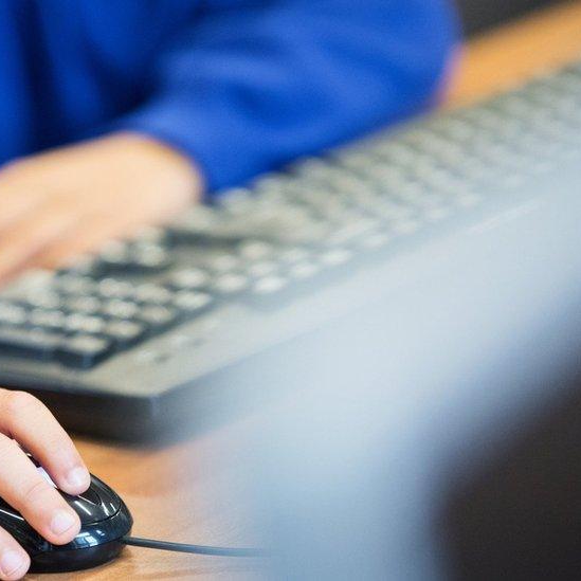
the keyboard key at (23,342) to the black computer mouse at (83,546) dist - 16 centimeters
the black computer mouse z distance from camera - 62 centimeters
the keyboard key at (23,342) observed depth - 77 centimeters
